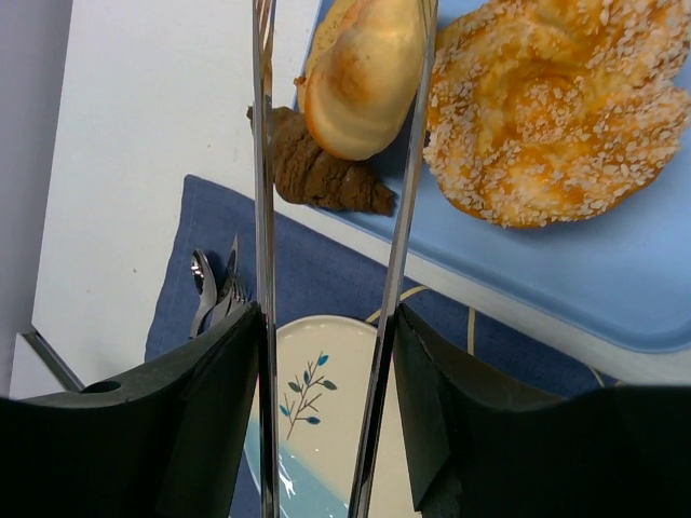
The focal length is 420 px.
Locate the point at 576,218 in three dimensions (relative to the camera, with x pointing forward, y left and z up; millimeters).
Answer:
(181, -99, 20)

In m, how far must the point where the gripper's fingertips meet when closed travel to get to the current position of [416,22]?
0.14

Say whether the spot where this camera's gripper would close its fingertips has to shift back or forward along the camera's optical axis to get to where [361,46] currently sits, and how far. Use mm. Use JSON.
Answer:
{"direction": "forward", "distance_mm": 45}

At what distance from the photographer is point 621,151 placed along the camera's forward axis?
0.17 meters

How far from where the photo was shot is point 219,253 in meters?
0.41

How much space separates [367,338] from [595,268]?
0.517 feet

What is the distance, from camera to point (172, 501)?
7.5cm

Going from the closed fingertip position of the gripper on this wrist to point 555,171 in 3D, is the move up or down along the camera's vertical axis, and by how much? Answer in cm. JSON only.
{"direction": "up", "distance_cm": 5.6}

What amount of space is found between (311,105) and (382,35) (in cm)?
5.6

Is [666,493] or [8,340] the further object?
[8,340]

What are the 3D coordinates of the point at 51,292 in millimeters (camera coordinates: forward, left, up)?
(637, 448, -42)

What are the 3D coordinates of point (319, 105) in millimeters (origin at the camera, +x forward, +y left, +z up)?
(224, 14, 85)

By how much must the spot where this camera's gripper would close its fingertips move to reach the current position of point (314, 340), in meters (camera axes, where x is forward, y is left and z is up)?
(0.197, 0.019, -0.045)

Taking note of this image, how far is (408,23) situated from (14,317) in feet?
2.62

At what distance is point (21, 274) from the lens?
67.8cm

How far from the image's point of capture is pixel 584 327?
244mm

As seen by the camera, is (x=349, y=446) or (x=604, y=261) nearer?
(x=604, y=261)

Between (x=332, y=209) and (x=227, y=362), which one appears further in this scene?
(x=332, y=209)

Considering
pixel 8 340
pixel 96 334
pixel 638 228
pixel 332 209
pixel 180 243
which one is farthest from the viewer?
pixel 8 340

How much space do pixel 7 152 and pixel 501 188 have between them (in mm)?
698

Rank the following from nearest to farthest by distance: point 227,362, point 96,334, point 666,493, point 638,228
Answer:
point 666,493, point 227,362, point 638,228, point 96,334

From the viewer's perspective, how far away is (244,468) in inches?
16.02

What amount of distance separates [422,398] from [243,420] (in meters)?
0.05

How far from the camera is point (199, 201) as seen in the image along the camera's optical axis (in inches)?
16.68

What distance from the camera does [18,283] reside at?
0.68 m

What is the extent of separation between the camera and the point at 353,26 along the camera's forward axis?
202 millimetres

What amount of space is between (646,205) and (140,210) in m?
0.48
